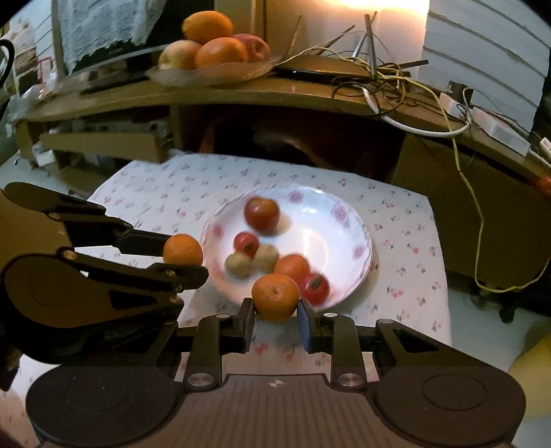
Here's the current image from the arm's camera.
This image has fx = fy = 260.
Query: Which fits the blank to make this true, farther from or closer to: 'the small red tomato at (x=245, y=243) is ___ the camera than the orange fruit at (x=274, y=293)'?
Result: farther from
Query: Starting at the camera, which would the arm touch after the longer straight move, the orange fruit at (x=274, y=293) or the small red tomato at (x=245, y=243)?
Result: the small red tomato
